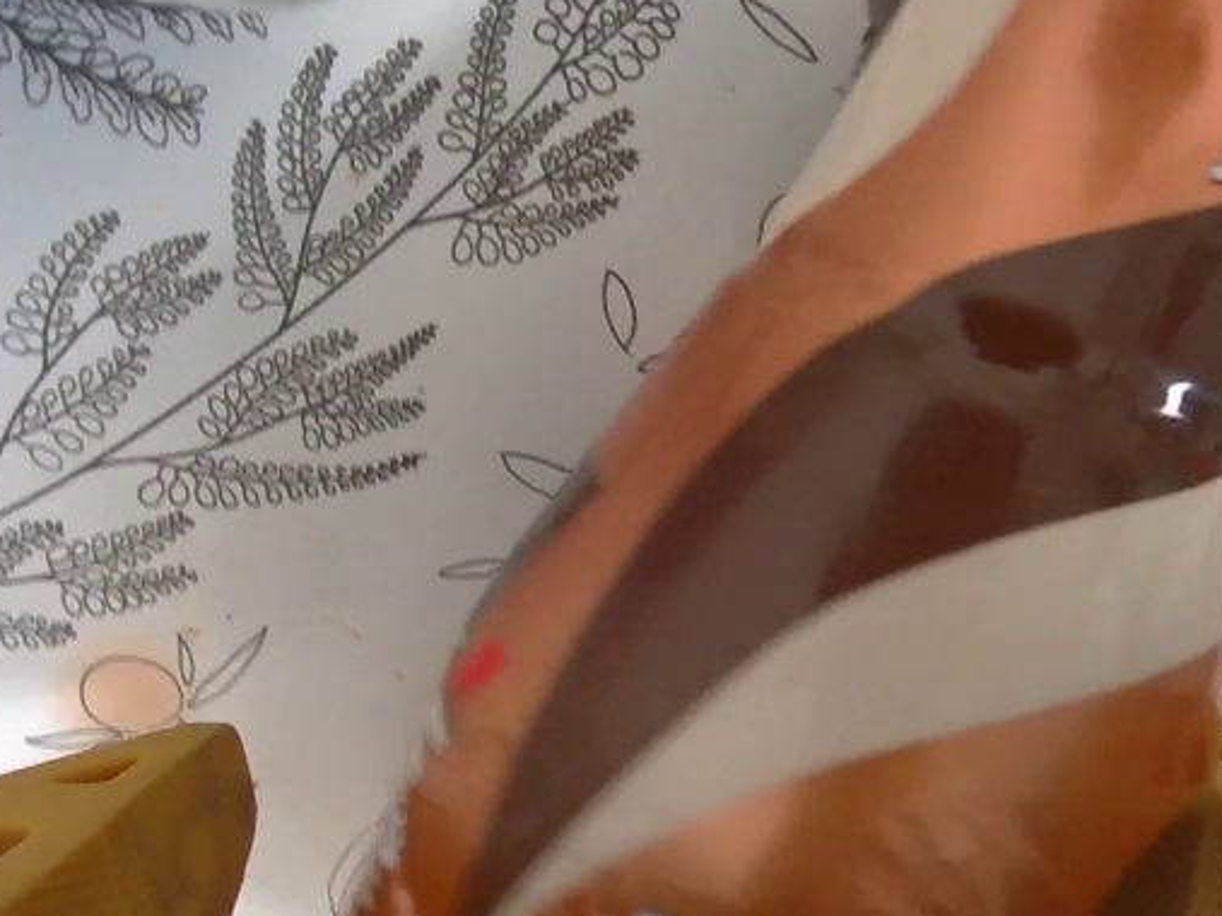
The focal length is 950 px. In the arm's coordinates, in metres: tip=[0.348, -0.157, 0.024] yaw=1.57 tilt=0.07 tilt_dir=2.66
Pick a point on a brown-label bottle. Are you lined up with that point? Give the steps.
Brown-label bottle: pixel (948, 461)
Going straight down, the gripper lands at: (661, 670)
Offset right in the image: about 0.018 m
Offset up in the image: about 0.041 m
Image right, in the arm's axes = (cos(yaw), sin(yaw)) = (cos(1.57), sin(1.57)) = (0.001, 1.000)
Image up, in the arm's axes = (-sin(yaw), cos(yaw)) = (-1.000, 0.001)
Move = offset right * image right + offset up * image up = 0.018 * (0.001, 1.000) + 0.041 * (-1.000, 0.001) = (-0.041, 0.018) m
New position = tip + move = (0.348, -0.157) + (-0.041, 0.018) = (0.307, -0.139) m
Distance to move = sqrt((-0.041)^2 + 0.018^2) = 0.045 m
Lined up (within 0.02 m)? 0.045 >= 0.02, so no
